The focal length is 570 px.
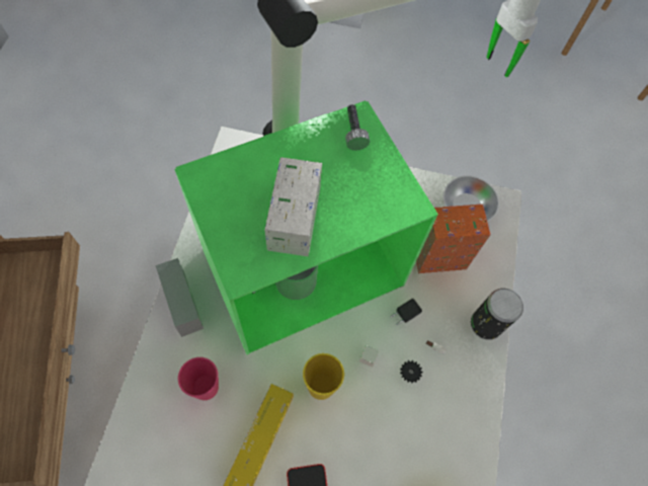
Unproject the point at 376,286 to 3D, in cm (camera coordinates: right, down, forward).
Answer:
(10.7, 8.8, 116.4)

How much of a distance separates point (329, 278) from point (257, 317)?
16.6 cm

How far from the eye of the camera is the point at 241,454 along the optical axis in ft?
3.22

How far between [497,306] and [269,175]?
47.5 centimetres

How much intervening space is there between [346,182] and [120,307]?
4.343ft

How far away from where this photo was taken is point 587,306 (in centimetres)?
203.8

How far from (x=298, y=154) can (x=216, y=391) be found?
0.46 m

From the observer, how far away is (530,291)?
2.05 m

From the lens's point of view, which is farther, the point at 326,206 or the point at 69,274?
the point at 69,274

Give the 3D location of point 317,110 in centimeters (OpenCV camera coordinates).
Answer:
(-2.7, -54.9, 236.3)

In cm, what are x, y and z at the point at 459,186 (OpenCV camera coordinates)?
(30.1, -12.5, 126.5)

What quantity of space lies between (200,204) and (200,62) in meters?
1.75

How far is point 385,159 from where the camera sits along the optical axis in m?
0.93

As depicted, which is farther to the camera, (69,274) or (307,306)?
(69,274)

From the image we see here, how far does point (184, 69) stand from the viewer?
95.57 inches

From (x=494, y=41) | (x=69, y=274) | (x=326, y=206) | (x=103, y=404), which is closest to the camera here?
(x=326, y=206)

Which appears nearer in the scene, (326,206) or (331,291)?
(326,206)

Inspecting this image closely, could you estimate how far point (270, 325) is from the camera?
3.670 ft

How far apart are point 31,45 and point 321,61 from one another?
1.25 m

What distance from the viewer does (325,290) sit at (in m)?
1.16

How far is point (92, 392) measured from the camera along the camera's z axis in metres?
1.84

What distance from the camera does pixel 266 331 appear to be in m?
1.11

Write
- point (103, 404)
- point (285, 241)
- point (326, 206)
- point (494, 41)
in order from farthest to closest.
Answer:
point (103, 404) > point (494, 41) > point (326, 206) > point (285, 241)
